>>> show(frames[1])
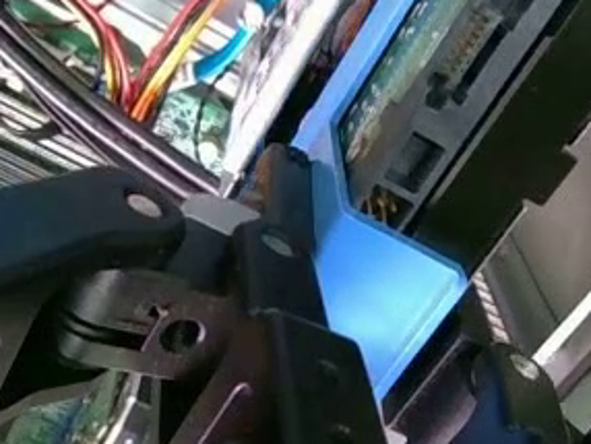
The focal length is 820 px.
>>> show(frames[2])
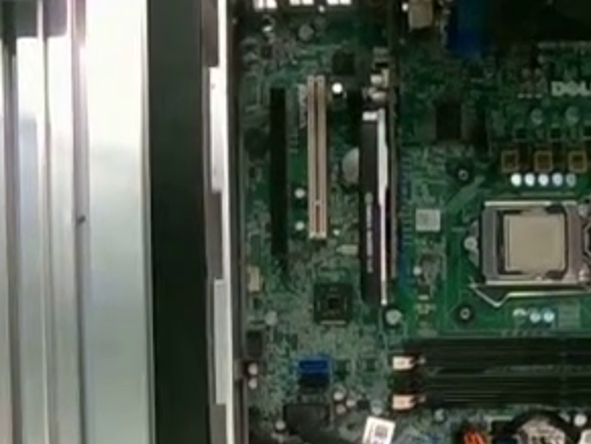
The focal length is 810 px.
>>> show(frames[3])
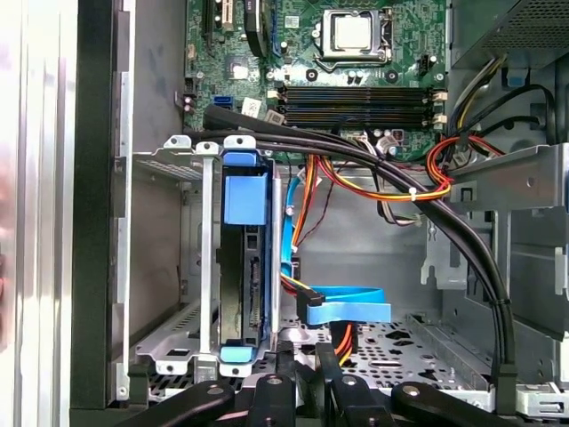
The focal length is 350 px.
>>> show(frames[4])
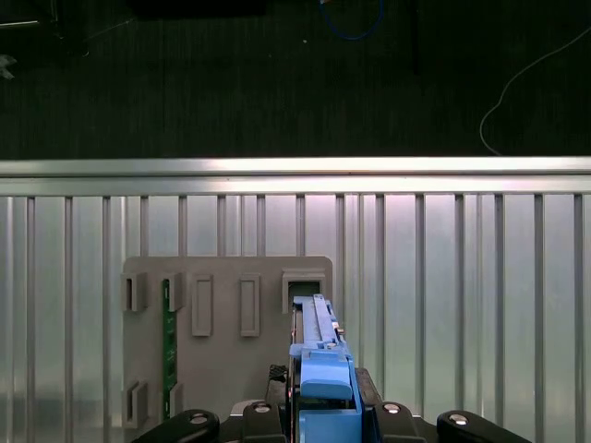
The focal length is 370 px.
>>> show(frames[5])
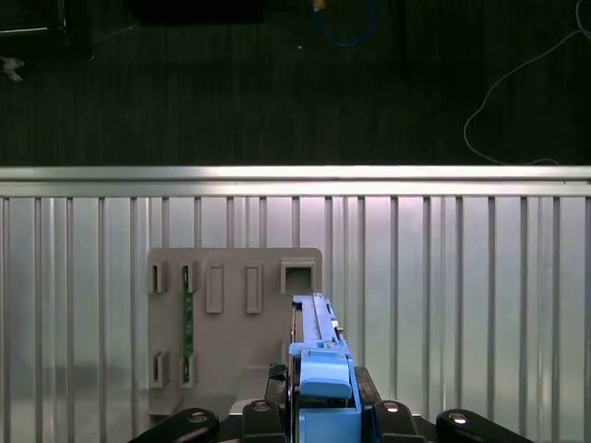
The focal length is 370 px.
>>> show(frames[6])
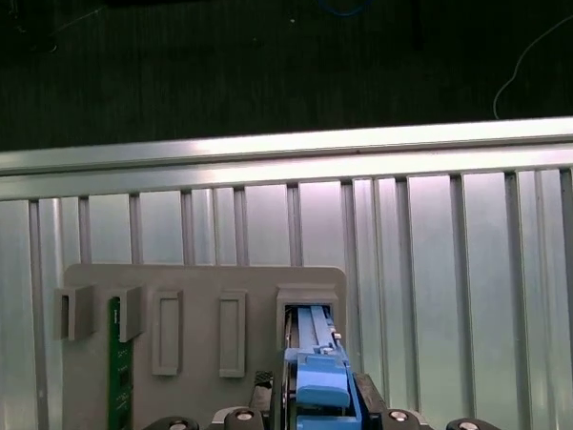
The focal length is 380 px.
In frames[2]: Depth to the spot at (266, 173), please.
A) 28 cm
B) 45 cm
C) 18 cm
B) 45 cm
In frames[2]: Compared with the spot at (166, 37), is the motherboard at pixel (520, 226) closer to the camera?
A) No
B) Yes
A) No
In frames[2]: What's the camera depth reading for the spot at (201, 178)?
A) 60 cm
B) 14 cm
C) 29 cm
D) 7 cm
C) 29 cm
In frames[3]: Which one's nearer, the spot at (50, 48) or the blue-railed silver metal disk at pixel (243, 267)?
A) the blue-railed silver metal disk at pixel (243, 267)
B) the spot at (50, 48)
A) the blue-railed silver metal disk at pixel (243, 267)
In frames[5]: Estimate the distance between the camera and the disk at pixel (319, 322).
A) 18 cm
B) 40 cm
A) 18 cm
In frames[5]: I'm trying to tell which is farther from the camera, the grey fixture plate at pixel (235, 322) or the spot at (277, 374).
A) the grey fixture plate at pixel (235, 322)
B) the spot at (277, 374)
A) the grey fixture plate at pixel (235, 322)
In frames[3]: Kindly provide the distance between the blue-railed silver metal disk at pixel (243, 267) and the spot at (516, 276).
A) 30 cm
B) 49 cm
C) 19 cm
C) 19 cm
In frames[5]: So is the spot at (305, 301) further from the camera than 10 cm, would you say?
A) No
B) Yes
B) Yes
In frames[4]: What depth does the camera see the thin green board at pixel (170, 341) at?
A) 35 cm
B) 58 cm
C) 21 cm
A) 35 cm
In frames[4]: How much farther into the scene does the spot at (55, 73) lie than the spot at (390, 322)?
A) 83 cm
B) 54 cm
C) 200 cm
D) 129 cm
A) 83 cm
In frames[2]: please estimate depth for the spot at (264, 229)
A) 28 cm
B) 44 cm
B) 44 cm
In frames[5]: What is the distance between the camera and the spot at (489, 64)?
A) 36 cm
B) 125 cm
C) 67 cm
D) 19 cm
B) 125 cm
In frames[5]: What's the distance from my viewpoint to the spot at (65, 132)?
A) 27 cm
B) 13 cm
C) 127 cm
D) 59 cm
C) 127 cm
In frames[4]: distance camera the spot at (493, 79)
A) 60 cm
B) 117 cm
B) 117 cm
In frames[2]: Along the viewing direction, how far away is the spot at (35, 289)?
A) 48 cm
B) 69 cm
A) 48 cm
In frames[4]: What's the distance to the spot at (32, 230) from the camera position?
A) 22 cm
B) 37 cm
B) 37 cm
